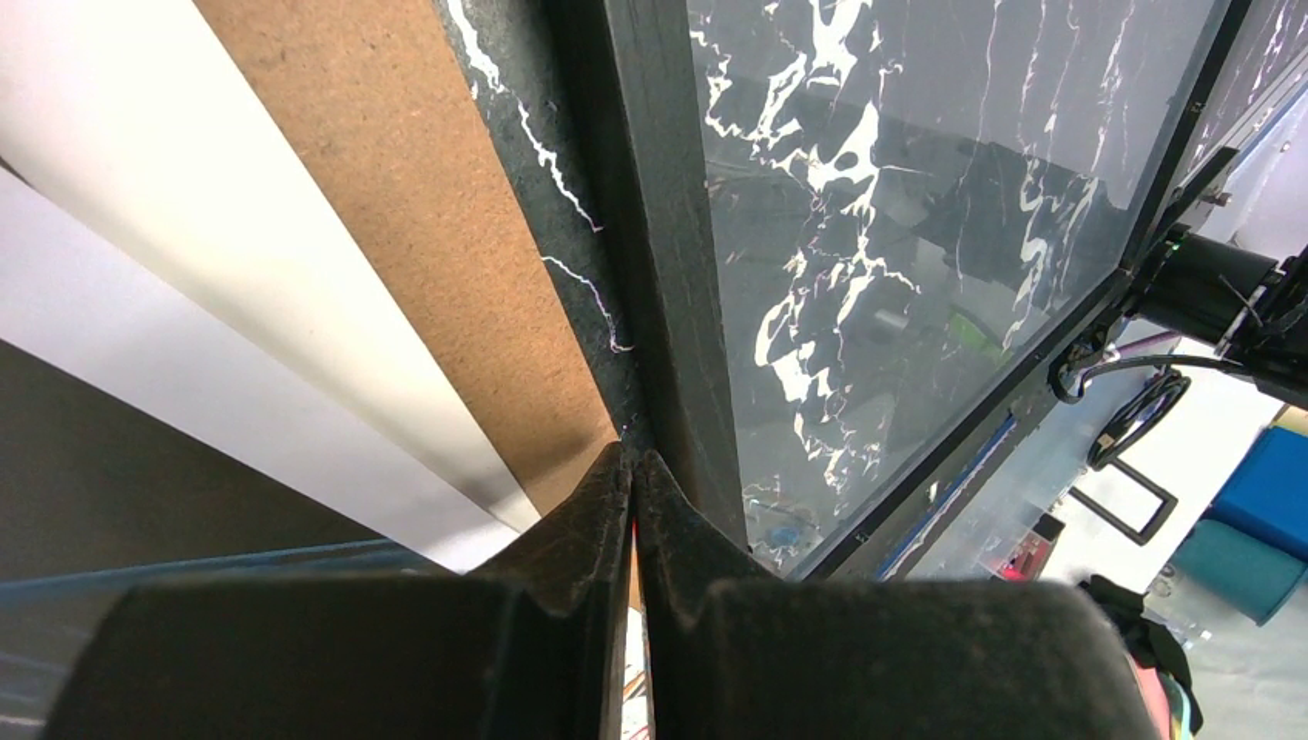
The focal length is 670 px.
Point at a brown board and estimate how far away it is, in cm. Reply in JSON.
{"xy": [417, 233], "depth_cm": 10.3}
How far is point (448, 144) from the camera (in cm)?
9.9
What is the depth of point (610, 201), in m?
0.12
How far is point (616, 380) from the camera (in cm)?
15.5
